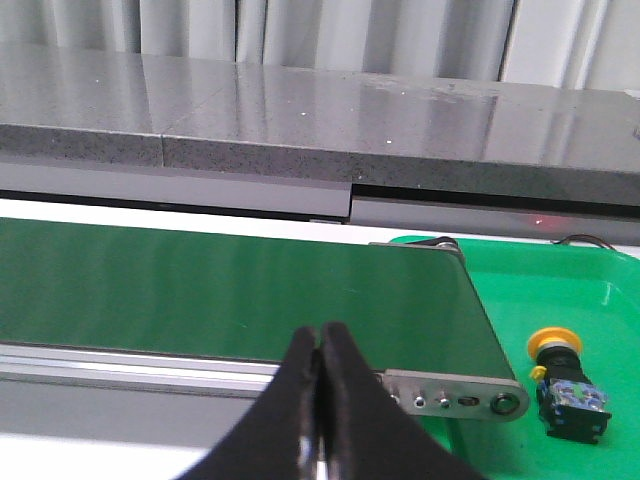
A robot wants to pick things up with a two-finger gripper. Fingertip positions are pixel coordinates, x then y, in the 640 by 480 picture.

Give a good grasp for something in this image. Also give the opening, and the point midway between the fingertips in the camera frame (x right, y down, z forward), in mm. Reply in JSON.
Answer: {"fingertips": [[518, 374], [614, 433]], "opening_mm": 68, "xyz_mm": [166, 120, 342]}

